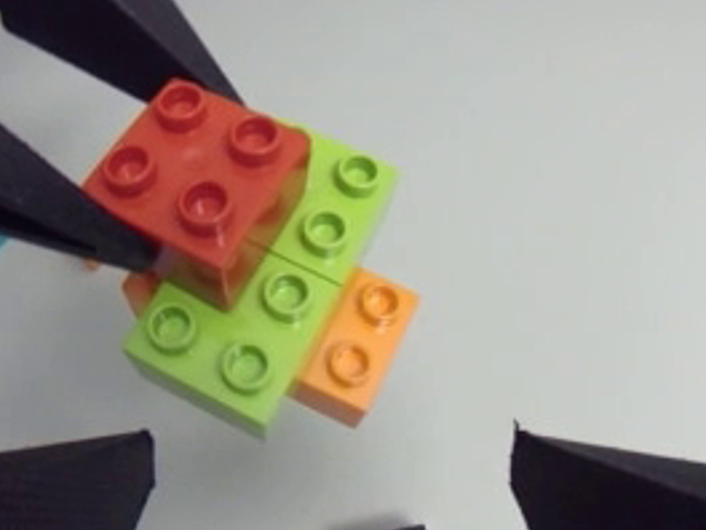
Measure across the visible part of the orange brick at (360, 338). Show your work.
Physical span ≈ 3.1 cm
Edges: (324, 410), (389, 281)
Span in pixels = √((389 − 324)² + (410 − 281)²) = 144 px
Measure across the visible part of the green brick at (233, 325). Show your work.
Physical span ≈ 3.0 cm
Edges: (161, 286), (302, 363)
Span in pixels = √((302 − 161)² + (363 − 286)²) = 161 px
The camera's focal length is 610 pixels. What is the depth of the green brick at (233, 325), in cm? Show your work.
Depth = focal length × physical span / span in pixels = 610 × 3.0 / 161 = 11.4 cm
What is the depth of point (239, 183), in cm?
10.2
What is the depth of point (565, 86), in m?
0.36
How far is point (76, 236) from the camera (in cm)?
9.6
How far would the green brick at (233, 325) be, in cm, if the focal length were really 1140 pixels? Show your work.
Depth = focal length × physical span / span in pixels = 1140 × 3.0 / 161 = 21.2 cm
